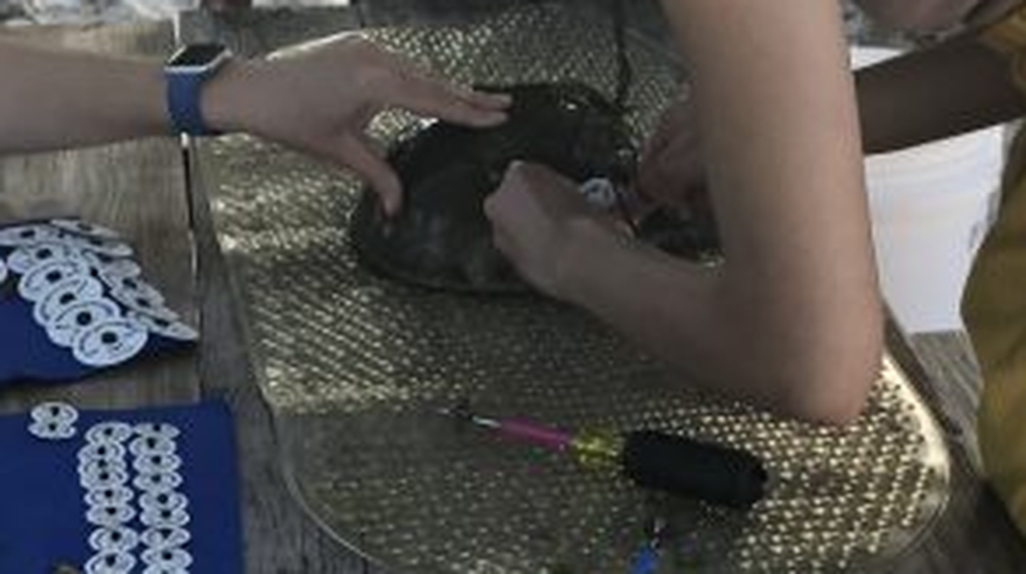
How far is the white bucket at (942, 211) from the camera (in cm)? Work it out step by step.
Opposite edges: (905, 55), (933, 337)
Actual size ≈ 29.2 cm
Size in pixels = √((933 - 905)² + (337 - 55)²) = 283 px
Focal length ≈ 2810 px
Distance from the camera = focal length · actual size / size in pixels = 2810 · 29.2 / 283 = 289.9 cm
